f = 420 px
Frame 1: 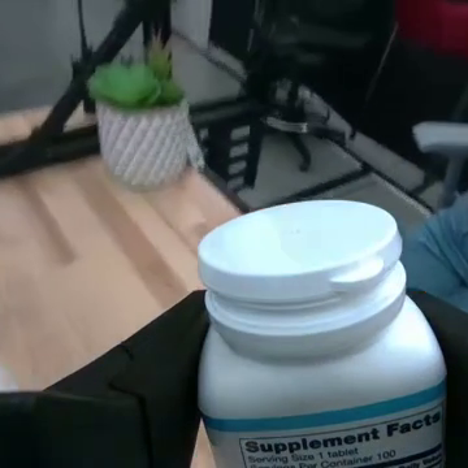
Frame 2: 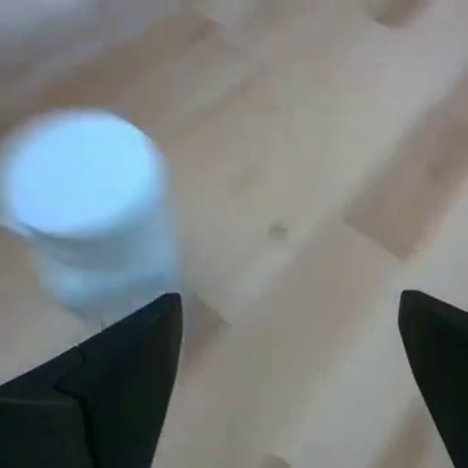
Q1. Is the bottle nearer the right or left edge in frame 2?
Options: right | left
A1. left

